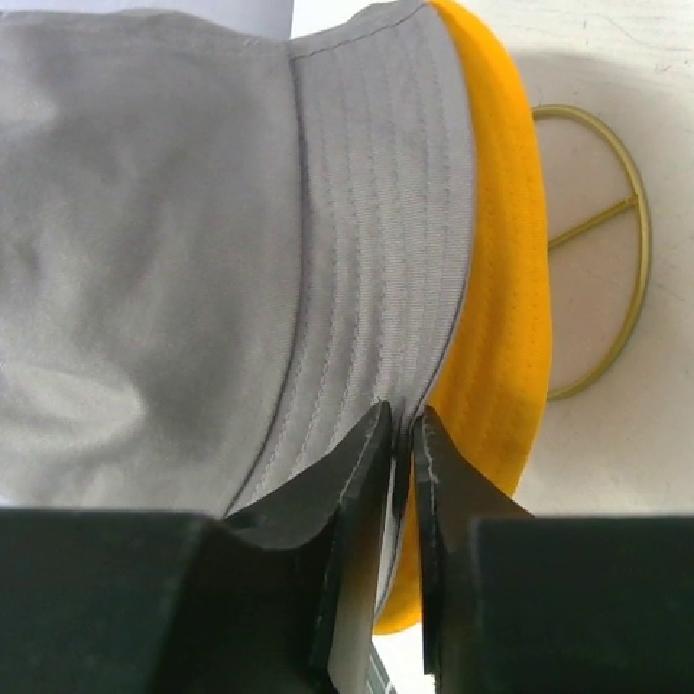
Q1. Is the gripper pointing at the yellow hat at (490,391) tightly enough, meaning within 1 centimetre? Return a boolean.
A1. false

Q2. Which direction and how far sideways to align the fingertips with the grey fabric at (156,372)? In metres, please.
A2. left: 0.082 metres

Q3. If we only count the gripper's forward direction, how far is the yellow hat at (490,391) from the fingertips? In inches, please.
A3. around 0.4 inches

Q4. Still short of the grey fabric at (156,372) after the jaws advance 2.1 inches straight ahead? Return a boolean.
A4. false

